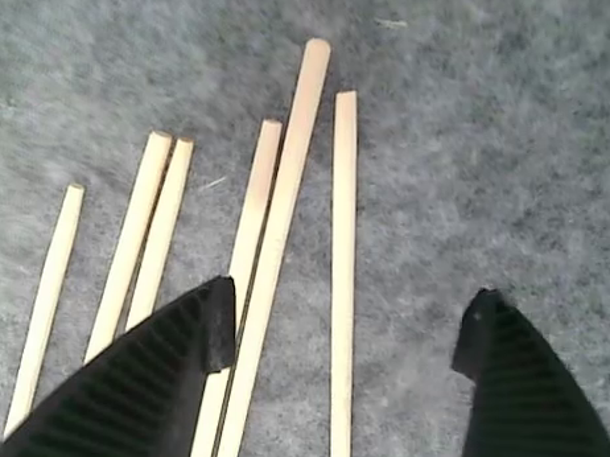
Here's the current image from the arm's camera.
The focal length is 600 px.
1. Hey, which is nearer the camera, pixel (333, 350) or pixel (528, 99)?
Pixel (528, 99)
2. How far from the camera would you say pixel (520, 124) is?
Approximately 14.2cm
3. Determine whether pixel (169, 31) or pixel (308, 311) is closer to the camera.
Pixel (169, 31)
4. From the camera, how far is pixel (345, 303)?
Approximately 16.1cm
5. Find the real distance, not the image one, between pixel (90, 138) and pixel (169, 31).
Approximately 3.6cm
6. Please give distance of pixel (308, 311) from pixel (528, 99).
Approximately 7.6cm
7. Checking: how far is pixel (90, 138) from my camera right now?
Approximately 15.3cm
